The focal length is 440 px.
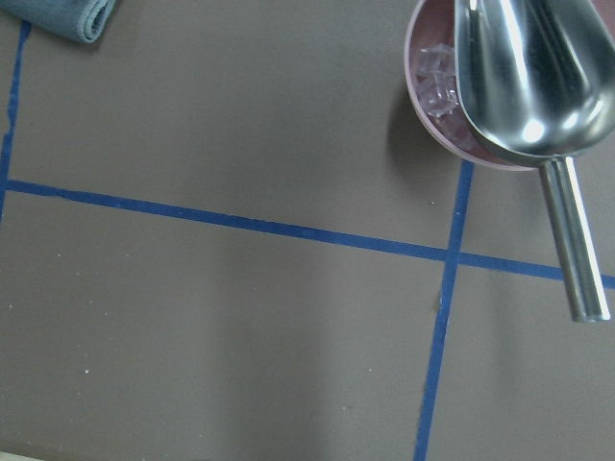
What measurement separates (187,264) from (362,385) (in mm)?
178

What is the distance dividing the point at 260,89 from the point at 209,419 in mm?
282

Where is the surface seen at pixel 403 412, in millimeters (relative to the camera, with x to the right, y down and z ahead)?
(77, 150, 363)

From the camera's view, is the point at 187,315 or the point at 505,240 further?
the point at 187,315

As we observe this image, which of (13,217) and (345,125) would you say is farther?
(13,217)

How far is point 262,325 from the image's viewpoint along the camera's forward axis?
37.3 centimetres

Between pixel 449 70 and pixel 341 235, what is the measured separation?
0.149 metres

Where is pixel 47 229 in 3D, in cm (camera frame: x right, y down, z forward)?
(-23.0, 0.0, 39.1)

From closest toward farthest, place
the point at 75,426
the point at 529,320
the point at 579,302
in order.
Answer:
the point at 579,302 < the point at 529,320 < the point at 75,426

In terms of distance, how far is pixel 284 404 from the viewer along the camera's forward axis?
14.64 inches

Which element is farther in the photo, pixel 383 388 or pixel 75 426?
pixel 75 426

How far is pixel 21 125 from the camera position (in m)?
0.393

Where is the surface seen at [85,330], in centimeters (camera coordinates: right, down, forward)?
(-19.5, 8.9, 38.8)

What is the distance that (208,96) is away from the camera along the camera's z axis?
0.378m

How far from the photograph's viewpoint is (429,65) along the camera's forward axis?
1.053 feet

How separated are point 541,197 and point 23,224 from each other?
1.446ft

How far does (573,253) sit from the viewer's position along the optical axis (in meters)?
0.249

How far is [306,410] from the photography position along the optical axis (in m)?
0.370

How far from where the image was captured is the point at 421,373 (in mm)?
362

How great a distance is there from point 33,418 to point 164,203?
226 mm

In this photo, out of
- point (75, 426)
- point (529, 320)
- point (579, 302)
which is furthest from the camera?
point (75, 426)

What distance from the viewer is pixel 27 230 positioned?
393 millimetres

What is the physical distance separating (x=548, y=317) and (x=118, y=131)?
0.389 meters
